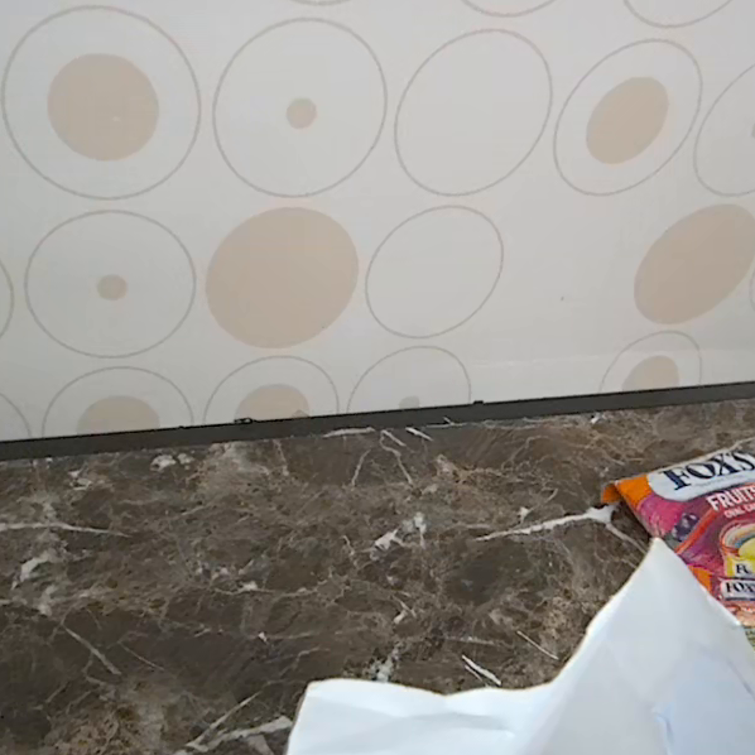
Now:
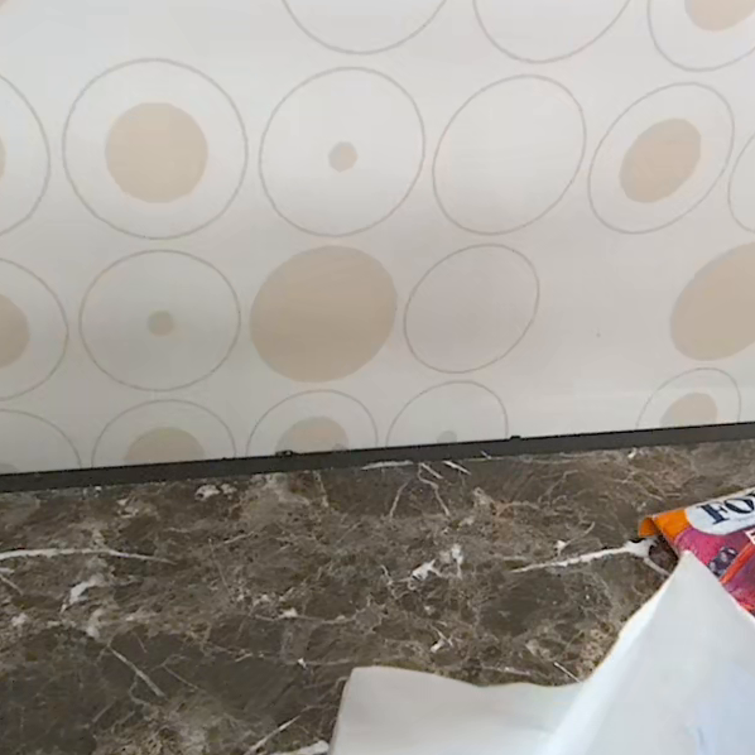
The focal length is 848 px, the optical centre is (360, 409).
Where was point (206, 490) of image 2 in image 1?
[162, 460]
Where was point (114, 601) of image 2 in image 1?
[67, 577]
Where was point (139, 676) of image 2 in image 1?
[94, 654]
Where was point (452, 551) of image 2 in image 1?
[415, 519]
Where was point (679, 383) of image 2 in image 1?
[642, 346]
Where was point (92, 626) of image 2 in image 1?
[45, 604]
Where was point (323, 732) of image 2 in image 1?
[285, 709]
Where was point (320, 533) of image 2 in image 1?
[280, 503]
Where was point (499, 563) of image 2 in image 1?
[462, 532]
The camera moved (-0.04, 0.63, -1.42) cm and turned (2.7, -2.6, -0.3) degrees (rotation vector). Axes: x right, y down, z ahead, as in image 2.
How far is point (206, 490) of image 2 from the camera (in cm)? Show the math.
Match in image 1: (162, 460)
Lens distortion: small
Without the rotation = (162, 460) rotated by (-2.7, 2.6, 0.3) degrees = (201, 499)
Disparity in y = 499 − 490 = 9 px, too small to triangulate
Depth by eye ≈ 58.9 cm
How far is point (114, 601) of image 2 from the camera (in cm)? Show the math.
Match in image 1: (67, 577)
Lens distortion: small, but non-square pixels can throw off triangulation
Depth by eye ≈ 51.7 cm
